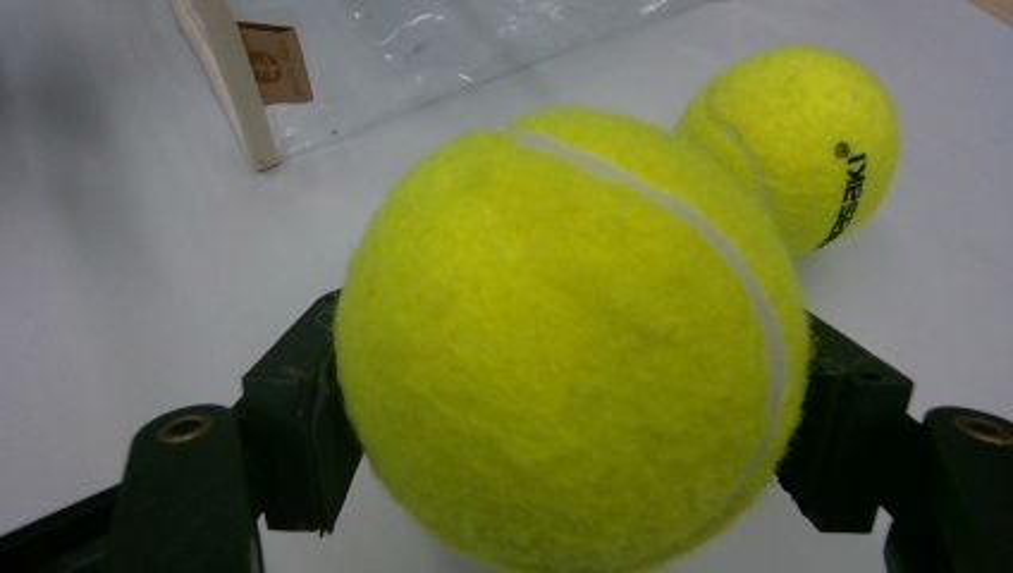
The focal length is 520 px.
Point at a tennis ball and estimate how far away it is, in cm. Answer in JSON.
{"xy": [792, 118], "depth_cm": 14.1}
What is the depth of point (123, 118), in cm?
22.2
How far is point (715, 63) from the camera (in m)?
0.243
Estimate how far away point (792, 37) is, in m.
0.253
